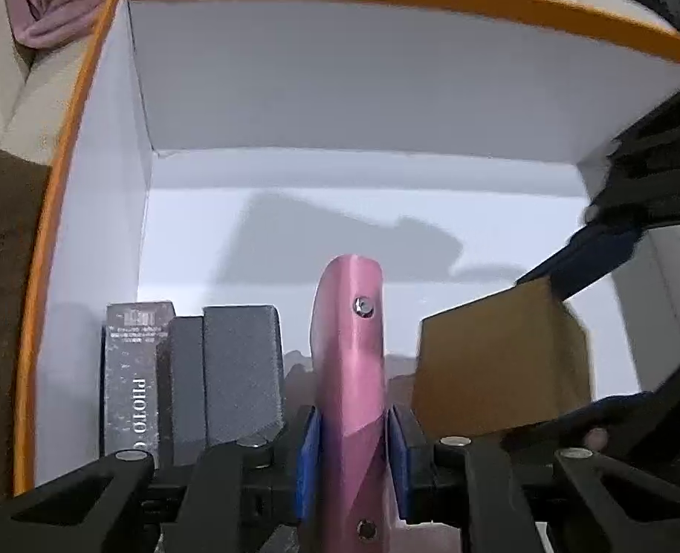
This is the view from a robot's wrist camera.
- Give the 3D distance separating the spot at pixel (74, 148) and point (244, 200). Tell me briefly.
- 0.119 meters
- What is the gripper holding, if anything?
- The gripper has a long pink case with metal snaps between its fingers.
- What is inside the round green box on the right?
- The box on the right is brown and angular, not round and green.
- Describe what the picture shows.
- A black gripper holds a pink case with snaps inside a white-lined box, with dark grey boxes on the left and a brown box held by another black gripper on the right.
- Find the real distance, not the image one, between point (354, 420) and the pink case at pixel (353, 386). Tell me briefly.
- Straight line: 0.009 meters.
